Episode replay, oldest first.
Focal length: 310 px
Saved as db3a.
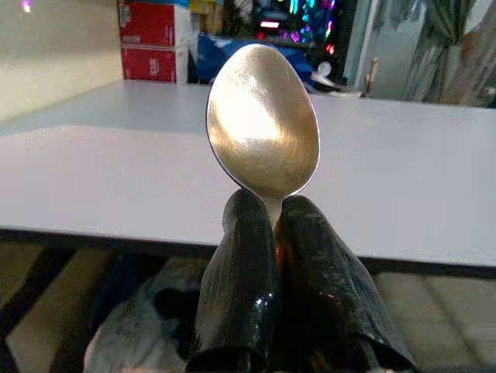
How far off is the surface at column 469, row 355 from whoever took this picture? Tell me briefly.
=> I'd say 89.6 cm.
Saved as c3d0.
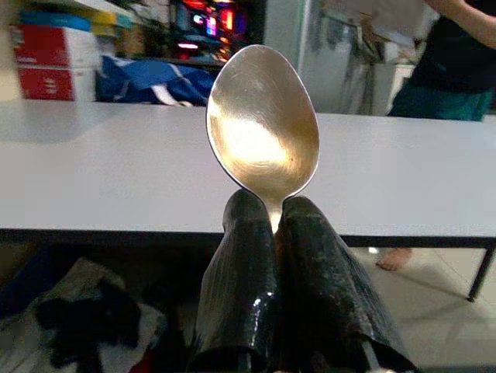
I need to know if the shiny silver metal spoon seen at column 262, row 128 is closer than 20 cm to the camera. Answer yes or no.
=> yes
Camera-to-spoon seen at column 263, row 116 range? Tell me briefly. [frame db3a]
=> Somewhere near 12.1 cm.
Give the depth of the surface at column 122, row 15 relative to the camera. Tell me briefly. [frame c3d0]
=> Somewhere near 110.7 cm.
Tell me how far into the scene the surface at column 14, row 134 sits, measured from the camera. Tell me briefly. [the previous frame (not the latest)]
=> 43.3 cm or so.
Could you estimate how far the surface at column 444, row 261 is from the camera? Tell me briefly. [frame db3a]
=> 25.1 cm, roughly.
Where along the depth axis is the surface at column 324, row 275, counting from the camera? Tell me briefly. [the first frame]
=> Somewhere near 6.0 cm.
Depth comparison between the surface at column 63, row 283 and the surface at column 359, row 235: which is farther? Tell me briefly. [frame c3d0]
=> The more distant is the surface at column 63, row 283.
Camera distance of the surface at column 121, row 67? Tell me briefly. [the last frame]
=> Approximately 96.4 cm.
